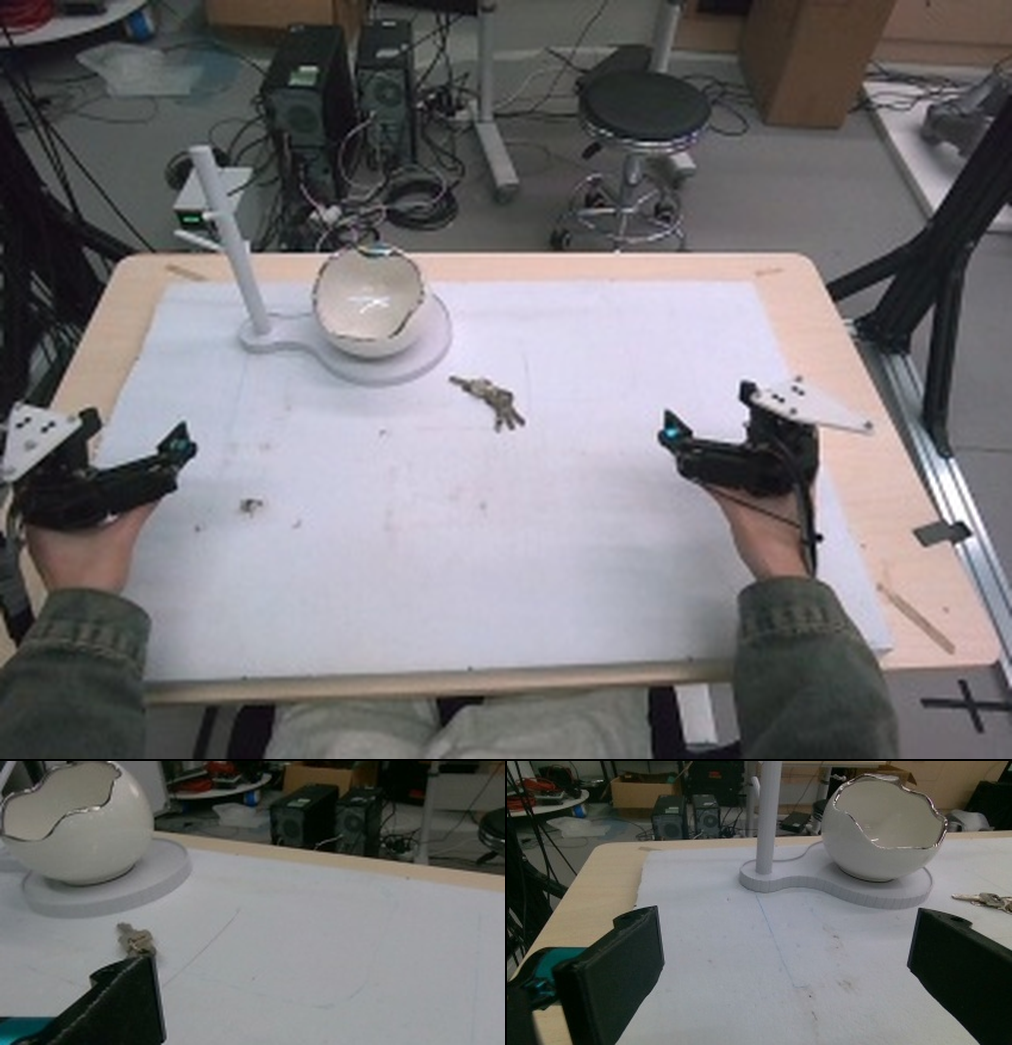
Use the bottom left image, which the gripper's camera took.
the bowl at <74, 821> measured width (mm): 126
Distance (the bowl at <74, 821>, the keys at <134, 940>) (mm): 116
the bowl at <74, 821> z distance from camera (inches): 12
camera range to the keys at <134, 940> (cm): 30
